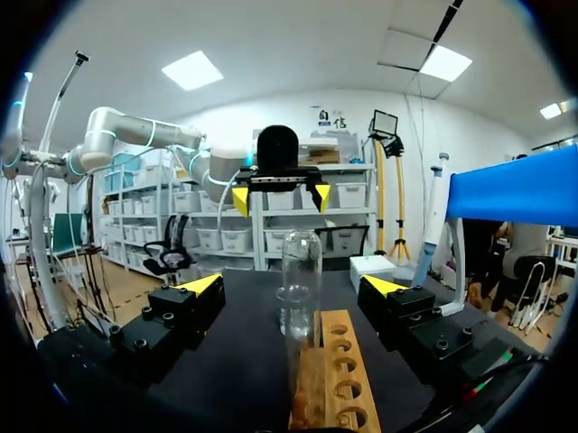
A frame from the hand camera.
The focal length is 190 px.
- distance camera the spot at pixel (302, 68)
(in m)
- 1.801 m.
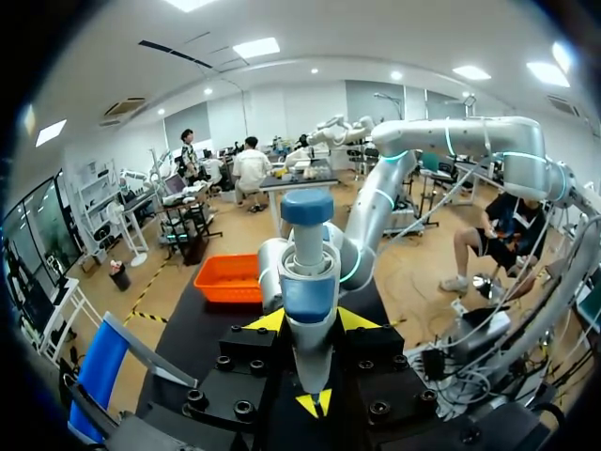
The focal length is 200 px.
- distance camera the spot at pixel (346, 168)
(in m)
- 5.198 m.
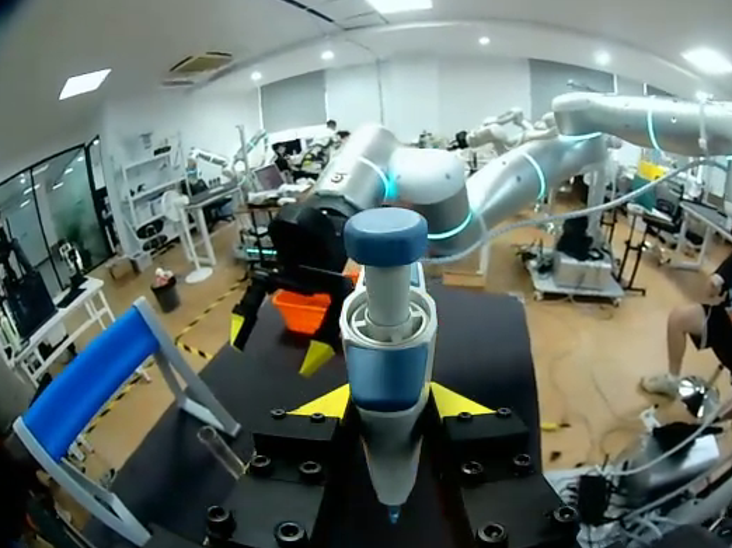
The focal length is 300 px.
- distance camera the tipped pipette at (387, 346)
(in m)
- 0.079 m.
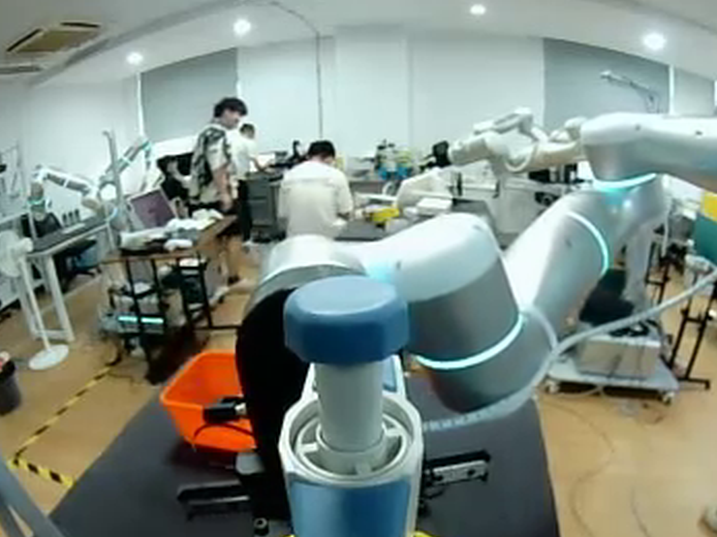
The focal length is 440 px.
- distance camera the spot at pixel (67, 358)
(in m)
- 2.501 m.
